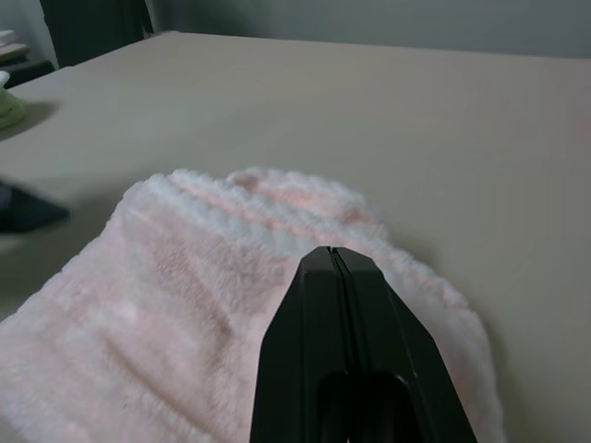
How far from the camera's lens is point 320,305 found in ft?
0.219

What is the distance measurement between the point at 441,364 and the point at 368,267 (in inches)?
0.91

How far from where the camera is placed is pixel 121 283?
0.449ft

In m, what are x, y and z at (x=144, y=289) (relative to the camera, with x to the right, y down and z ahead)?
(-0.052, 0.024, 0.130)

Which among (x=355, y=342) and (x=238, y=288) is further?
(x=238, y=288)

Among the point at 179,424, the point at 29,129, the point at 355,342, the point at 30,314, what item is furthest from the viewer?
the point at 29,129

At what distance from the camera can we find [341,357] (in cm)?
5.8

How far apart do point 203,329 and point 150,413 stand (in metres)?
0.029

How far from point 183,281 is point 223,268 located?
0.017m

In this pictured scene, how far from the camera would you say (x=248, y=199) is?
0.435 ft

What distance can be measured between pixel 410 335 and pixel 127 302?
4.20 inches

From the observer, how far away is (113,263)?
14.0 cm

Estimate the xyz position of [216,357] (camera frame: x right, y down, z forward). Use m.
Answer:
(-0.024, 0.043, 0.116)

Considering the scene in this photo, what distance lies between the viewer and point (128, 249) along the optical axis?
0.138 m

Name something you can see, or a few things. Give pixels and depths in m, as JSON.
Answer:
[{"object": "towel", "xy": [185, 276], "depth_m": 0.125}]

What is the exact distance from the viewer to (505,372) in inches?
5.16

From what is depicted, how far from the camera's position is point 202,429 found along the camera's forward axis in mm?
106
